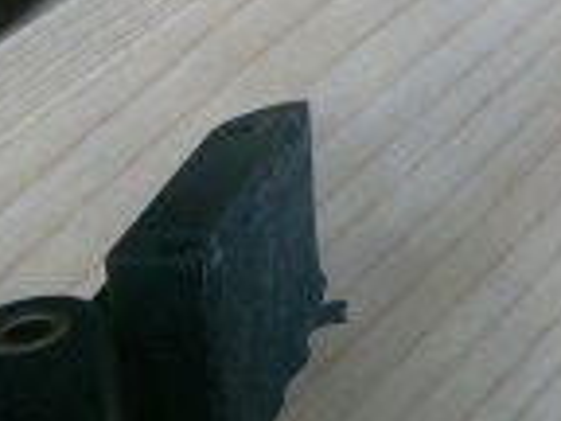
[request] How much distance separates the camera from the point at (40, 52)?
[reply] Around 5.2 in.
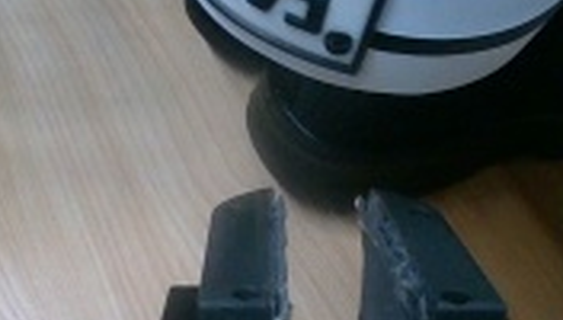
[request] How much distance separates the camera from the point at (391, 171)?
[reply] Around 12.2 in.
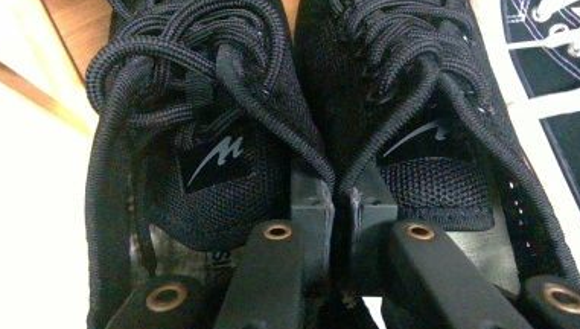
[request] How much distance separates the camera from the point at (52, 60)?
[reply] Around 8.9 in.
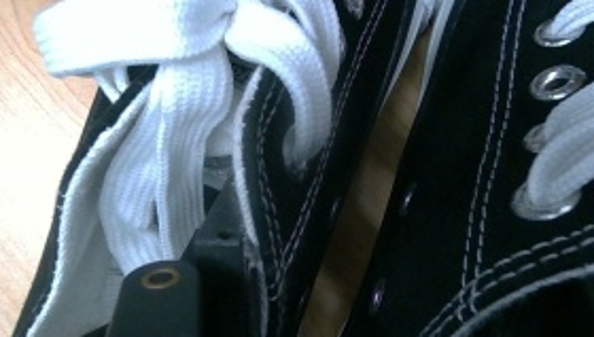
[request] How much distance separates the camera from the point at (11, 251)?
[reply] Around 6.1 in.
